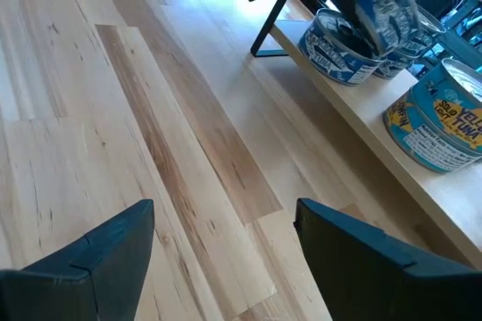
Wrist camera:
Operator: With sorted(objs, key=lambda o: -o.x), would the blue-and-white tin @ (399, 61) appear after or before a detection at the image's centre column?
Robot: before
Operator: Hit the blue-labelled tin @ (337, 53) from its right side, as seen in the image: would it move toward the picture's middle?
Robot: yes
